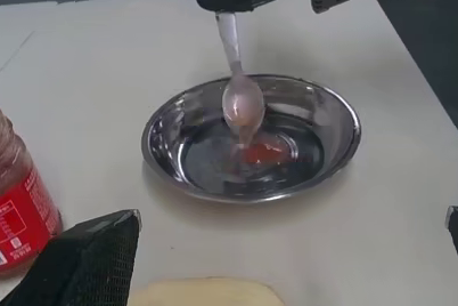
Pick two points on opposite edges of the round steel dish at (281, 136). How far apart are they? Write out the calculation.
Physical size ≈ 13.3 cm
Opposite edges: (143, 151), (359, 128)
Apparent size = √((359 − 143)² + (151 − 128)²) = 217 px
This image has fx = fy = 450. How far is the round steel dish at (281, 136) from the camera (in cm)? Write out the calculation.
Distance from the camera = focal length × physical size / apparent size = 450 × 13.3 / 217 = 27.6 cm
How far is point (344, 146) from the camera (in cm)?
27.2
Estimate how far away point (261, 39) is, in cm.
44.3
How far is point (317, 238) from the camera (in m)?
0.245
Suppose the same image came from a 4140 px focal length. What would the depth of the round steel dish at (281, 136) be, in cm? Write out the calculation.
Distance from the camera = focal length × physical size / apparent size = 4140 × 13.3 / 217 = 253.7 cm
